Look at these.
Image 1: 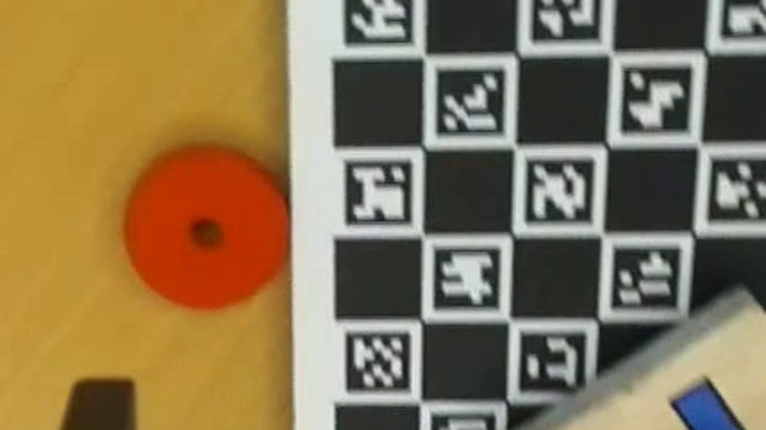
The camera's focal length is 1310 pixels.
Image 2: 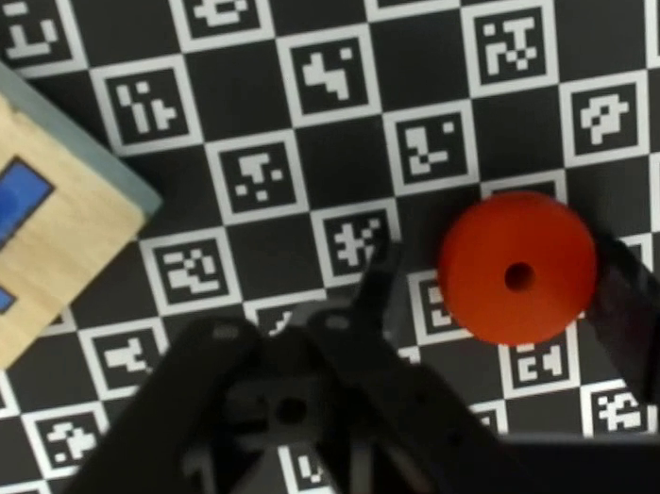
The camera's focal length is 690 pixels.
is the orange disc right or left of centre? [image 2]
right
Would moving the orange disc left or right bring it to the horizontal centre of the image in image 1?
right
